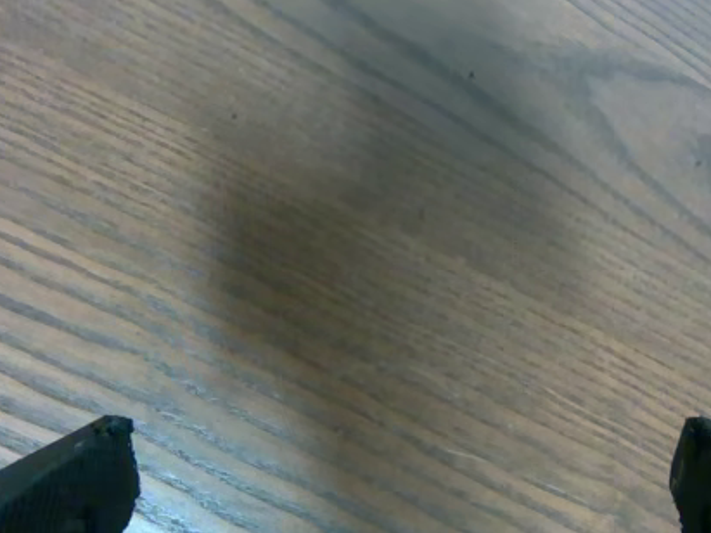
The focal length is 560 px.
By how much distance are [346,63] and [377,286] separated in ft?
0.326

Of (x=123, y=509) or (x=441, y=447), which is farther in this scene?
(x=441, y=447)

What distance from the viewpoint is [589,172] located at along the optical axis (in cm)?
25.6

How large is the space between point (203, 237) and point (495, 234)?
122 millimetres

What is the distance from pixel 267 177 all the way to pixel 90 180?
0.065 meters

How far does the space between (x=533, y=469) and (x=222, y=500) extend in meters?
0.122

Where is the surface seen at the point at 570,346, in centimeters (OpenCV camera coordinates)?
(9.4, 3.5, 23.9)

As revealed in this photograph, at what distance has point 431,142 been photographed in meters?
0.245

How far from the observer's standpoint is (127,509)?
9.9 cm

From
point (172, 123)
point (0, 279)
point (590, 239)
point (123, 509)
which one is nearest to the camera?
point (123, 509)

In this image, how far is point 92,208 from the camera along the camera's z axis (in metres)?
0.217

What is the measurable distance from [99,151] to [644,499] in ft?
0.865

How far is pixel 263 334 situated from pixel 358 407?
0.046 metres

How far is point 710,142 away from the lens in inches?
10.70

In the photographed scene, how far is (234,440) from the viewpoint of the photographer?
21.0cm

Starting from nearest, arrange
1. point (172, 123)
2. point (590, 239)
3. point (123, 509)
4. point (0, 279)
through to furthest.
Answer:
point (123, 509) < point (0, 279) < point (172, 123) < point (590, 239)

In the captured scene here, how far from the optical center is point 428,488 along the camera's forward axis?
219 mm

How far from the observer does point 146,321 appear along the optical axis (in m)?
0.213

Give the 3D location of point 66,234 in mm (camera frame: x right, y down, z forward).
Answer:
(-106, -12, 214)

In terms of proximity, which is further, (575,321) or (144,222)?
(575,321)

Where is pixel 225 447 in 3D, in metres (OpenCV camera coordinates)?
(-0.047, 0.066, 0.209)

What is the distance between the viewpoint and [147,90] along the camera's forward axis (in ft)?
0.749
